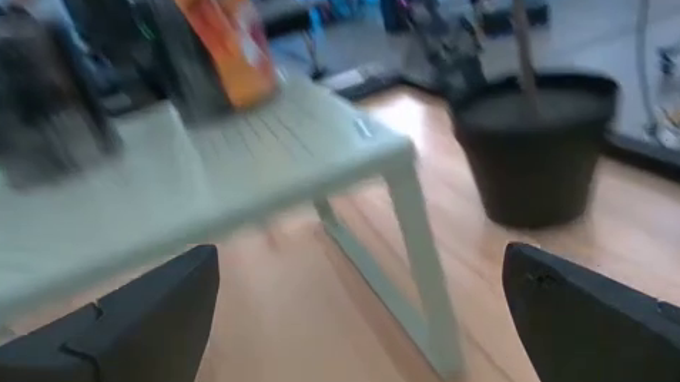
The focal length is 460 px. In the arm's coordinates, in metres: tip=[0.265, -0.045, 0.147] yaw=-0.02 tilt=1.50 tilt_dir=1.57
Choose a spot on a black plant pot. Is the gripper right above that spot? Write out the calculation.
Black plant pot: at (531, 150)
Spot straight below the gripper: below the image
Offset right in the image ≈ 0.115 m
Offset up in the image ≈ 0.201 m
Image right, in the arm's axes = (cos(yaw), sin(yaw)) = (cos(-0.02), sin(-0.02)) = (1.000, -0.020)
Image up, in the arm's axes = (-sin(yaw), cos(yaw)) = (0.020, 1.000)
Move = offset right · image right + offset up · image up = 0.115 · (1.000, -0.020) + 0.201 · (0.020, 1.000) = (0.119, 0.199) m
Goal = tip + move = (0.265, -0.045) + (0.119, 0.199) = (0.384, 0.154) m
Length of the move = √(0.119² + 0.199²) = 0.232 m
Lined up (within 0.02 m)? 0.232 ≥ 0.02, so no
